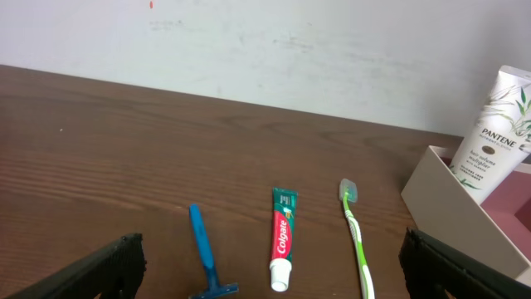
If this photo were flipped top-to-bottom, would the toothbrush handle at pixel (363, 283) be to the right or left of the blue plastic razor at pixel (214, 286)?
Right.
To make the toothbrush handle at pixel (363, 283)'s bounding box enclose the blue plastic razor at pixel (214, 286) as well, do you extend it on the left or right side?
Left.
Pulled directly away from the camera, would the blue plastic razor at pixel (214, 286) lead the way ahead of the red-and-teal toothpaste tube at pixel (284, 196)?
No.
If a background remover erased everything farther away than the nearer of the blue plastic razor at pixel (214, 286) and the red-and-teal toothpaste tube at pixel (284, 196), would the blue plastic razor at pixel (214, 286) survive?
Yes.
